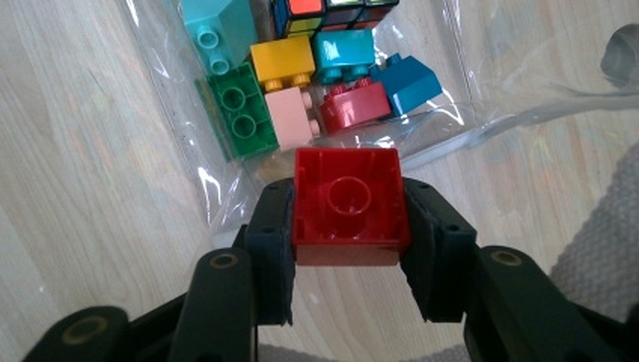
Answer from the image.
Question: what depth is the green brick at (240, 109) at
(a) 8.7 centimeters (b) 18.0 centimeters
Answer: (b)

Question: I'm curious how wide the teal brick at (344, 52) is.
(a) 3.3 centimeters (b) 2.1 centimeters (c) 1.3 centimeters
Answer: (a)

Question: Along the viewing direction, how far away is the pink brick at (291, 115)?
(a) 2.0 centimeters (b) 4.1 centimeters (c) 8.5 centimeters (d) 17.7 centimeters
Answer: (d)

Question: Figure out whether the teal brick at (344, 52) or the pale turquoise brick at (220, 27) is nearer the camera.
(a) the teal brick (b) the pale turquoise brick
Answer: (b)

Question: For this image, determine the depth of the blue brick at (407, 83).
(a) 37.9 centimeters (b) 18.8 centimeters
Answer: (b)

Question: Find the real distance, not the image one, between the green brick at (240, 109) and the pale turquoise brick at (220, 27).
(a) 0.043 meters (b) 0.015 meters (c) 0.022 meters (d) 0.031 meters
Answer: (a)

